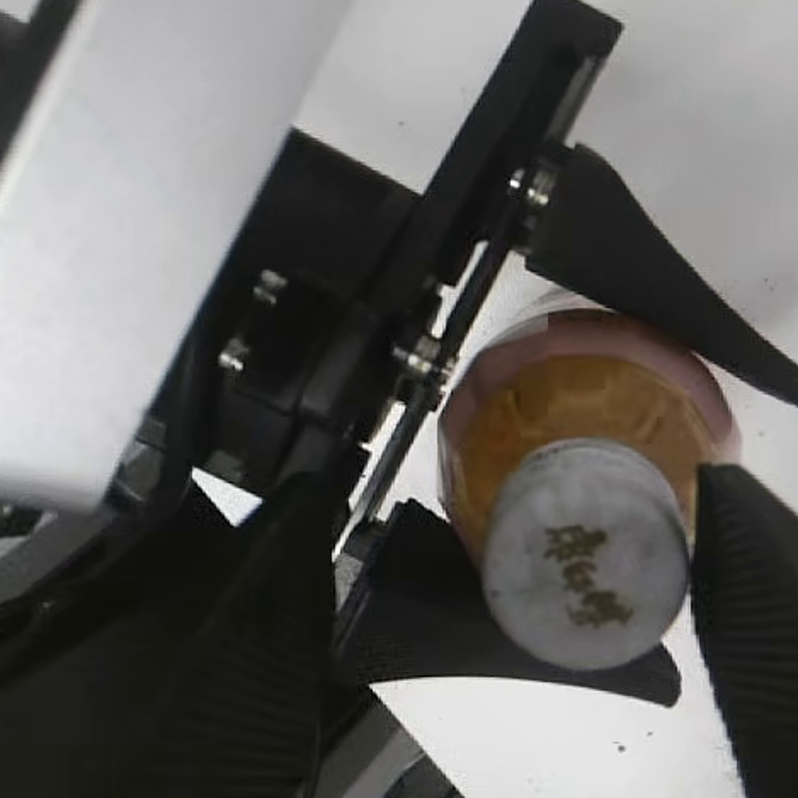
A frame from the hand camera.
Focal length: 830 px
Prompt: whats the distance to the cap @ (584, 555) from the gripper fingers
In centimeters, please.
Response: 1.4 cm

